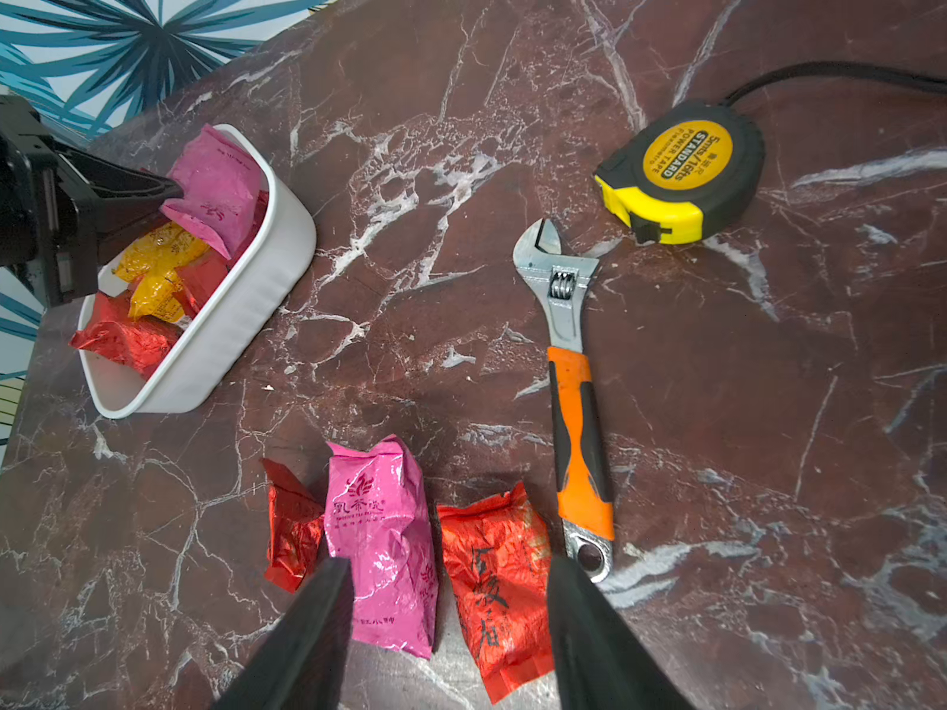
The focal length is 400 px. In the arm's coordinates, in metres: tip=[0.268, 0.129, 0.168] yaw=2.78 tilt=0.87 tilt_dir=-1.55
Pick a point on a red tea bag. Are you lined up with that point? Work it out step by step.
Red tea bag: pixel (493, 533)
Going straight down, the gripper lands at: (558, 528)
Error right in the image ≈ -0.031 m
Error up in the image ≈ -0.002 m
Image right, in the arm's axes = (cos(yaw), sin(yaw)) = (cos(2.78), sin(2.78)) = (-0.935, 0.354)
Image up, in the arm's axes = (-sin(yaw), cos(yaw)) = (-0.354, -0.935)
Move = error right * image right + error up * image up = -0.031 * (-0.935, 0.354) + (-0.002) * (-0.354, -0.935) = (0.030, -0.009) m
New position = tip + move = (0.268, 0.129) + (0.030, -0.009) = (0.298, 0.120) m
Length of the move = sqrt(0.030^2 + (-0.009)^2) = 0.031 m
Lined up (within 0.02 m)? 0.031 >= 0.02, so no
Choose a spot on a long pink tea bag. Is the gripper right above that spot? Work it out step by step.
Long pink tea bag: pixel (379, 533)
Going straight down, the gripper lands at: (558, 528)
Error right in the image ≈ -0.095 m
Error up in the image ≈ -0.004 m
Image right, in the arm's axes = (cos(yaw), sin(yaw)) = (cos(2.78), sin(2.78)) = (-0.935, 0.354)
Image up, in the arm's axes = (-sin(yaw), cos(yaw)) = (-0.354, -0.935)
Move = error right * image right + error up * image up = -0.095 * (-0.935, 0.354) + (-0.004) * (-0.354, -0.935) = (0.090, -0.030) m
New position = tip + move = (0.268, 0.129) + (0.090, -0.030) = (0.358, 0.099) m
Length of the move = sqrt(0.090^2 + (-0.030)^2) = 0.095 m
Lined up (within 0.02 m)? 0.095 >= 0.02, so no
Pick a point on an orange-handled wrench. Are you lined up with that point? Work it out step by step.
Orange-handled wrench: pixel (557, 274)
Going straight down, the gripper lands at: (558, 528)
Error right in the image ≈ 0.014 m
Error up in the image ≈ 0.142 m
Image right, in the arm's axes = (cos(yaw), sin(yaw)) = (cos(2.78), sin(2.78)) = (-0.935, 0.354)
Image up, in the arm's axes = (-sin(yaw), cos(yaw)) = (-0.354, -0.935)
Move = error right * image right + error up * image up = 0.014 * (-0.935, 0.354) + 0.142 * (-0.354, -0.935) = (-0.063, -0.128) m
New position = tip + move = (0.268, 0.129) + (-0.063, -0.128) = (0.205, 0.001) m
Length of the move = sqrt((-0.063)^2 + (-0.128)^2) = 0.143 m
Lined up (within 0.02 m)? 0.143 >= 0.02, so no
